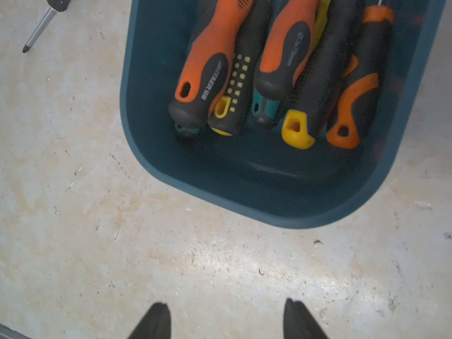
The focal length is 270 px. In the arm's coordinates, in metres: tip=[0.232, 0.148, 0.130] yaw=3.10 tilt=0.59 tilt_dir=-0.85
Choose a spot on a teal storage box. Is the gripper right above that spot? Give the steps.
Teal storage box: at (265, 196)
Where the gripper would land: (296, 214)
Error right in the picture ≈ -0.012 m
Error up in the picture ≈ 0.021 m
Picture right, in the arm's axes = (cos(yaw), sin(yaw)) = (cos(3.10), sin(3.10)) = (-0.999, 0.042)
Picture up, in the arm's axes = (-sin(yaw), cos(yaw)) = (-0.042, -0.999)
Move = error right * picture right + error up * picture up = -0.012 * (-0.999, 0.042) + 0.021 * (-0.042, -0.999) = (0.011, -0.021) m
Goal = tip + move = (0.232, 0.148) + (0.011, -0.021) = (0.243, 0.127) m
Distance to move = sqrt(0.011^2 + (-0.021)^2) = 0.024 m
Lined up (within 0.02 m)? 0.024 >= 0.02, so no
